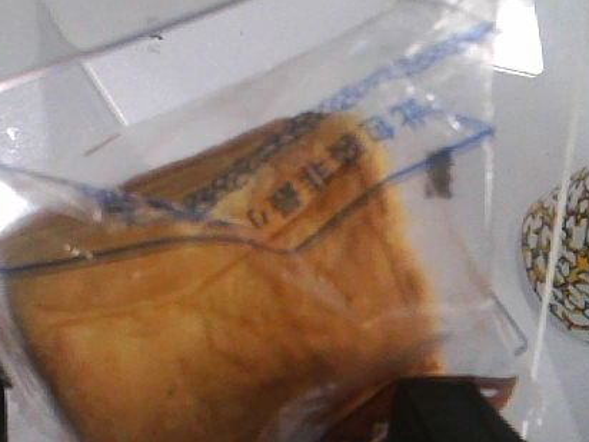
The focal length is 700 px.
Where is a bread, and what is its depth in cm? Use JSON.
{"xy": [200, 352], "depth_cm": 10.2}
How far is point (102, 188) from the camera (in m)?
0.299
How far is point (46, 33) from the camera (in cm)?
33.1
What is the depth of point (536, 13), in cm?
42.9
